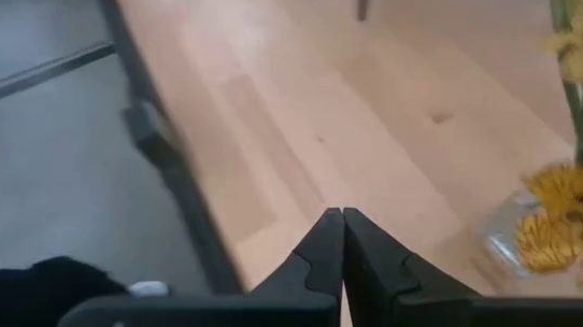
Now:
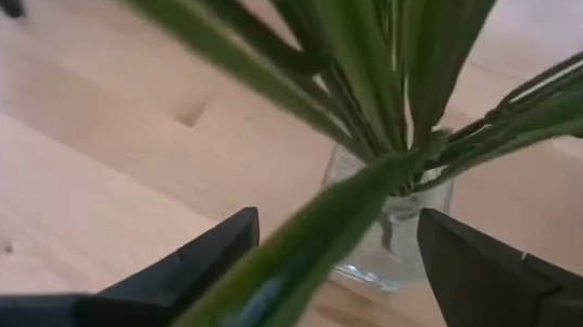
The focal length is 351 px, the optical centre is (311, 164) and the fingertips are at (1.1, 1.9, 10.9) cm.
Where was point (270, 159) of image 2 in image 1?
[479, 164]
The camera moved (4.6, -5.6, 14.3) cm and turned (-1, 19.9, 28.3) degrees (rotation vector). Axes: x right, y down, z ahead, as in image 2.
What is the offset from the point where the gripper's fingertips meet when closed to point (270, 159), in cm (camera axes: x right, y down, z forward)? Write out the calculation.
Same point in image 1: (479, 164)
Lens distortion: small
Without the rotation = (479, 164) rotated by (1, -19.9, -28.3) degrees = (331, 114)
Shift in x = 331 - 270 = 61 px
Pixels from centre = 331 - 311 = 20 px
Depth = (focal length · move right - pixels from centre · move ahead) / shift = (351 · 4.6 - 20 · 14.3) / 61 = (1614.6 - 286) / 61 = 1328.6 / 61 = 21.8 cm
Right of the camera = (x - centre x) · depth / focal length = (270 - 311) · 21.8 / 351 = -2.5 cm
Down from the camera = (y - centre y) · depth / focal length = (159 - 164) · 21.8 / 351 = -0.3 cm
Offset = (right, down, depth) - fingertips = (-2.5, -0.3, 21.8) - (1.1, 1.9, 10.9) = (-3.6, -2.2, 10.9) cm
Between the fingers? no
